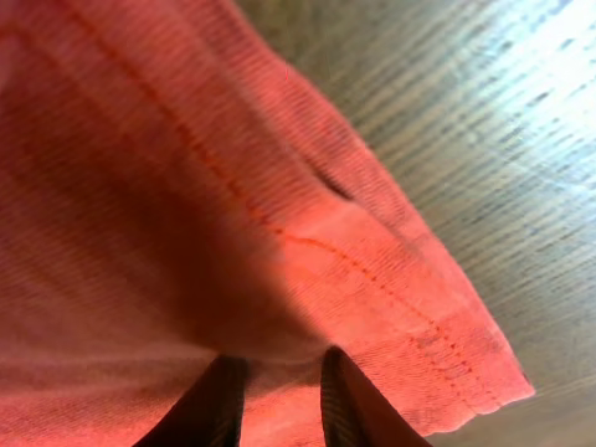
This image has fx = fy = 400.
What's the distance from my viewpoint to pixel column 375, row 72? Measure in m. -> 0.056
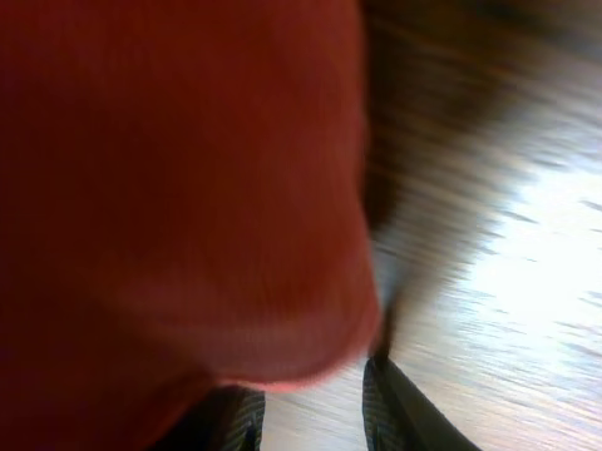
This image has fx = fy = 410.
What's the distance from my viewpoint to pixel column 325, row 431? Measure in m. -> 0.130
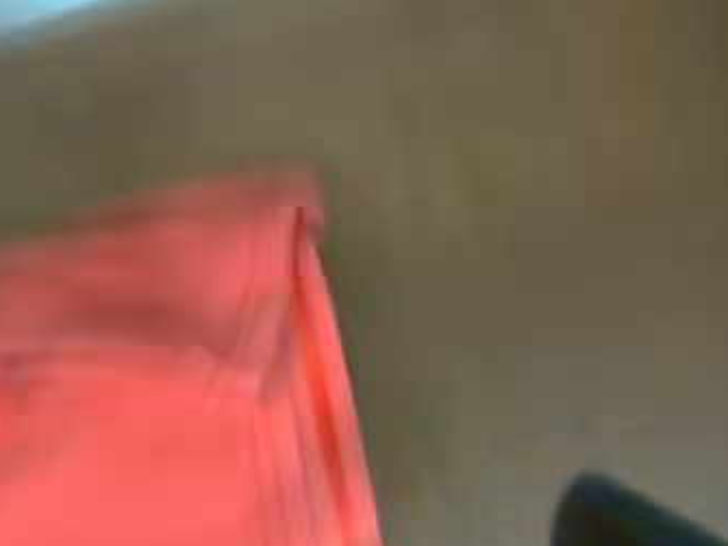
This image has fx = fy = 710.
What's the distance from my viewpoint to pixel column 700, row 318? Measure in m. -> 0.274
